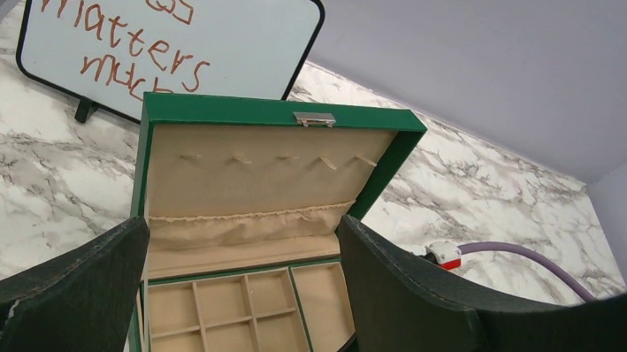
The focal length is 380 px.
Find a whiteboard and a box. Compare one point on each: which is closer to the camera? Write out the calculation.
Whiteboard: pixel (201, 26), depth ≈ 41.6 cm
Box: pixel (256, 168), depth ≈ 31.2 cm
Compare the depths: 31.2 < 41.6
Closer: box
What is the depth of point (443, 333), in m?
0.066
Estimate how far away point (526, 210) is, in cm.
70.0
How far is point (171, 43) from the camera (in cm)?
42.3
